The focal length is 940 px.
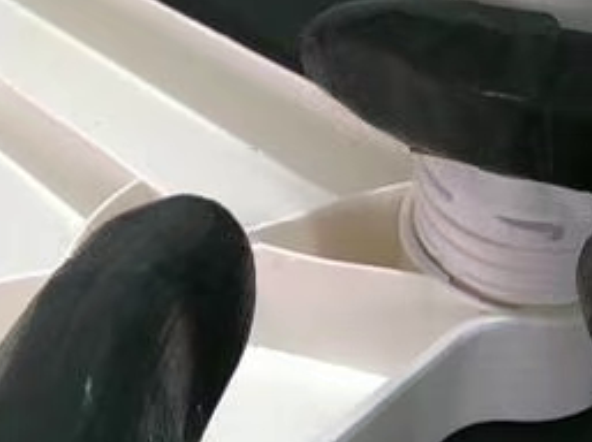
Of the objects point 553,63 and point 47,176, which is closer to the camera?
point 553,63

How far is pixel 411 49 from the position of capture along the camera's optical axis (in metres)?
0.137

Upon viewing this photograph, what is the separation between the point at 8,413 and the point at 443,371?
4.66 inches

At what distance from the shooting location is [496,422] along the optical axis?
0.614 ft

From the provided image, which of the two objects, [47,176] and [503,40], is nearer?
[503,40]

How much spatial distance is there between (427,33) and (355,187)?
9.4 centimetres

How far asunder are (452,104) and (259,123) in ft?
0.395

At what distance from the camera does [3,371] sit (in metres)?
0.068

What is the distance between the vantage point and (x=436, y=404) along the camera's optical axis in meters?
0.176

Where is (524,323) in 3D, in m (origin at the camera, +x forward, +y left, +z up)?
(0.172, -0.042, -0.019)

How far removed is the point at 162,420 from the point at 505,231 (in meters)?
0.102

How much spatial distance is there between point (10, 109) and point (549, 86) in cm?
16.4

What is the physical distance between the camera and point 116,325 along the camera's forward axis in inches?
2.82

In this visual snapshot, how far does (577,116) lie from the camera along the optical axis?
12.4cm

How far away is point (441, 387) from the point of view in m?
0.174

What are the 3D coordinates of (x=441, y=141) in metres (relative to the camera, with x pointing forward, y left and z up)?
(0.140, -0.022, 0.012)

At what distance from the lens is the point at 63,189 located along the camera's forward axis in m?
0.241

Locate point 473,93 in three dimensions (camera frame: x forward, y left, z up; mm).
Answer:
(131, -25, 18)

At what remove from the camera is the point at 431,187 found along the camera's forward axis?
0.173 metres
